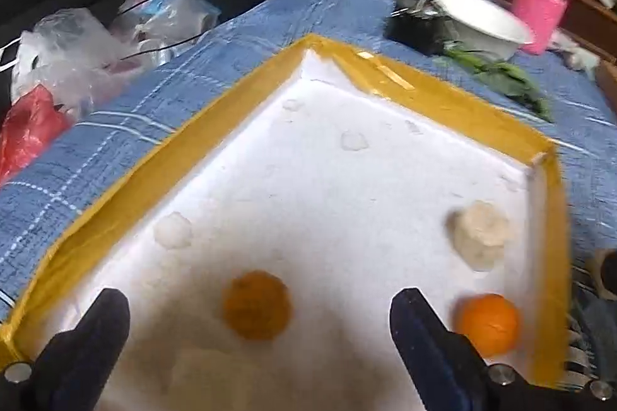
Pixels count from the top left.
### Which way does the beige round fruit at [481, 234] slide in the picture if it's pulled away from the dull orange fruit at [257, 304], left or right?
Right

### Someone faces the lens and wants the dull orange fruit at [257, 304]. Starting from the beige round fruit at [481, 234], which way should they reach, their left or right?
Right

